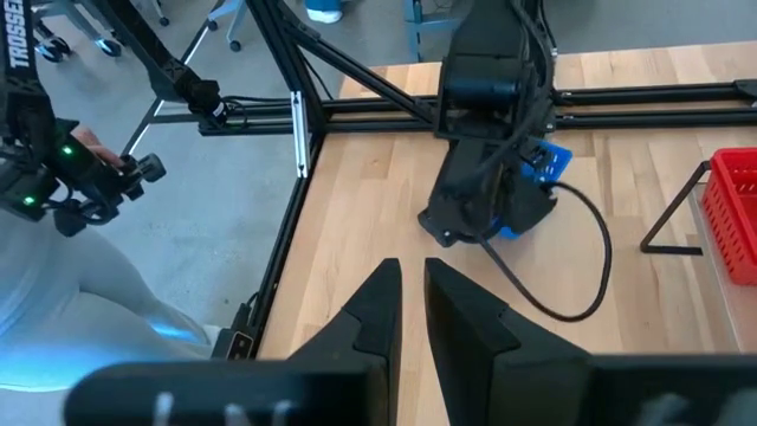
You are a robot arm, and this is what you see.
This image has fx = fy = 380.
Question: Moving forward 12 inches along where it's aimed, does the hand stay short of the red basket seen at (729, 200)?
Answer: no

Question: Left or right: where is the red basket relative to the jaws?
Answer: right

